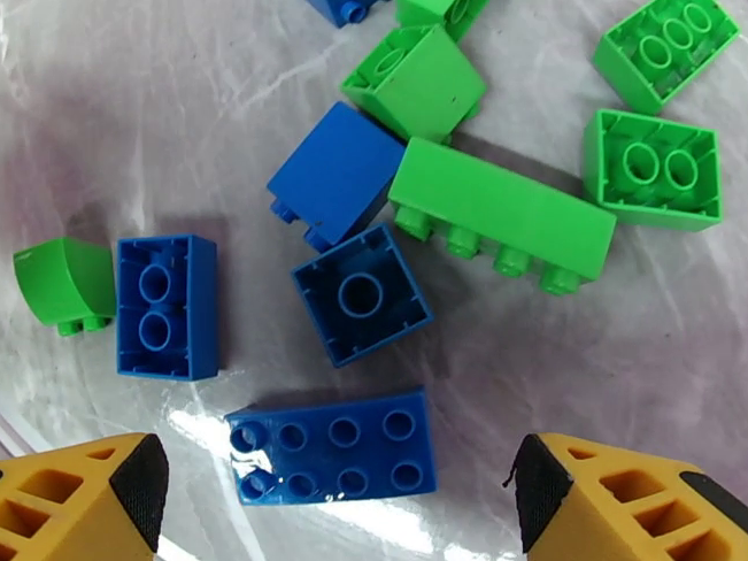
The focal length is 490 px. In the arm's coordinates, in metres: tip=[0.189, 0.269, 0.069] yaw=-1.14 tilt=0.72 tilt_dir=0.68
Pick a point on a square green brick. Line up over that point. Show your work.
Square green brick: at (415, 83)
Spot straight below the gripper: (377, 424)
Error right in the image: about 0.015 m
Error up in the image: about 0.101 m
Image right, in the arm's axes = (cos(yaw), sin(yaw)) = (cos(-1.14), sin(-1.14)) = (0.418, -0.909)
Image up, in the arm's axes = (-sin(yaw), cos(yaw)) = (0.909, 0.418)
Move = error right * image right + error up * image up = 0.015 * (0.418, -0.909) + 0.101 * (0.909, 0.418) = (0.098, 0.029) m
New position = tip + move = (0.189, 0.269) + (0.098, 0.029) = (0.287, 0.298) m
Length of the move = sqrt(0.098^2 + 0.029^2) = 0.102 m
Lined up before moving (within 0.02 m)? 0.102 >= 0.02, so no
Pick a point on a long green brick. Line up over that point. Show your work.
Long green brick: at (485, 207)
Spot straight below the gripper: (377, 424)
Error right in the image: about 0.032 m
Error up in the image: about 0.060 m
Image right, in the arm's axes = (cos(yaw), sin(yaw)) = (cos(-1.14), sin(-1.14)) = (0.418, -0.909)
Image up, in the arm's axes = (-sin(yaw), cos(yaw)) = (0.909, 0.418)
Move = error right * image right + error up * image up = 0.032 * (0.418, -0.909) + 0.060 * (0.909, 0.418) = (0.068, -0.004) m
New position = tip + move = (0.189, 0.269) + (0.068, -0.004) = (0.257, 0.265) m
Length of the move = sqrt(0.068^2 + (-0.004)^2) = 0.068 m
Lined up before moving (within 0.02 m)? 0.068 >= 0.02, so no
